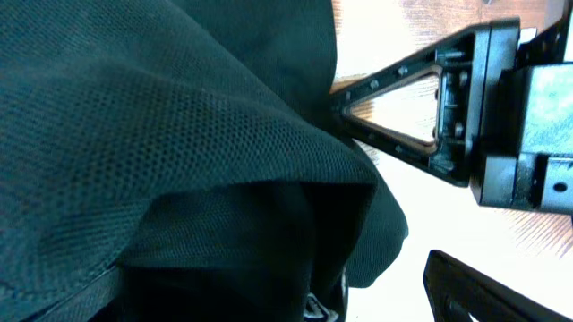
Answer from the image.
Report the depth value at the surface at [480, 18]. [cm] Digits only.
25.5
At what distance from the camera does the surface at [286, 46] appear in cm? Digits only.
15.5
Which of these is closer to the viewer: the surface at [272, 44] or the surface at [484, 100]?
surface at [484, 100]
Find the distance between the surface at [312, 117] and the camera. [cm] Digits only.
16.4
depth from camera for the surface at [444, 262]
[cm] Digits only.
8.4
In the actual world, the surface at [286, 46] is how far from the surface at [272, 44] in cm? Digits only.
0.8
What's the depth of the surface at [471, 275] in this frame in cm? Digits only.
7.3
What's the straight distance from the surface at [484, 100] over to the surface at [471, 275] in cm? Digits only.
7.2
